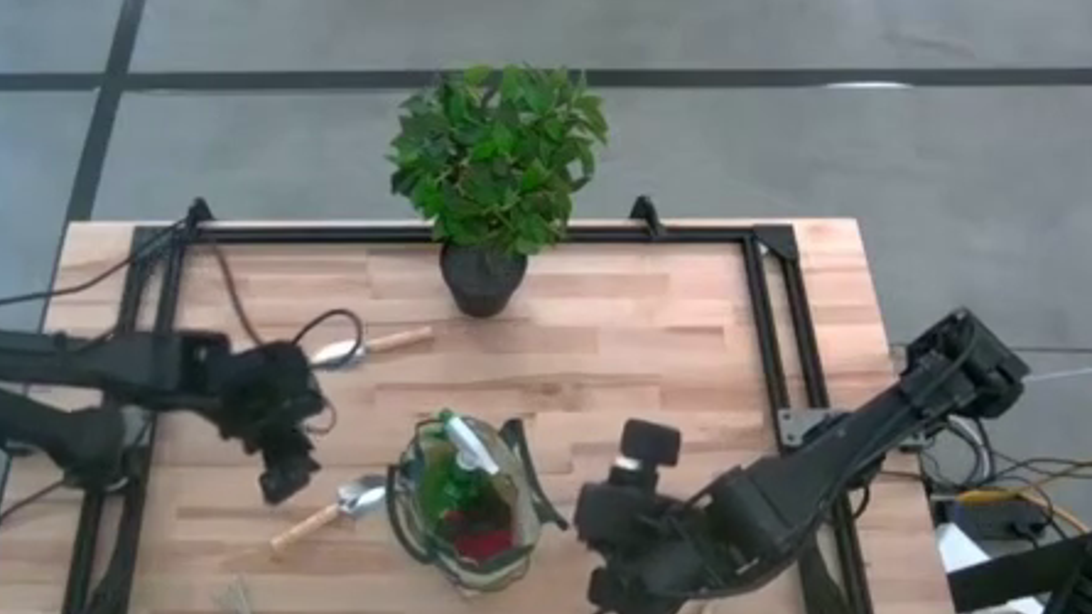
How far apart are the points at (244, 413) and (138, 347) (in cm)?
13.7
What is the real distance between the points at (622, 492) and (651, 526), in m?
0.041
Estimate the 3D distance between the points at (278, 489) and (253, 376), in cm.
13.7
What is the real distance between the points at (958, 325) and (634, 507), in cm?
32.5
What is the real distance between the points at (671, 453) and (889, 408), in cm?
21.2
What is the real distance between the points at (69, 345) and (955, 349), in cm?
79.2
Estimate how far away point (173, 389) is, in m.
0.744
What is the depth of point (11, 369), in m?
0.696
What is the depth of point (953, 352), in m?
0.674
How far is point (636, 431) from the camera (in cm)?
76.8
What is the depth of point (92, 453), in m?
0.884
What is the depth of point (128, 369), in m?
0.737
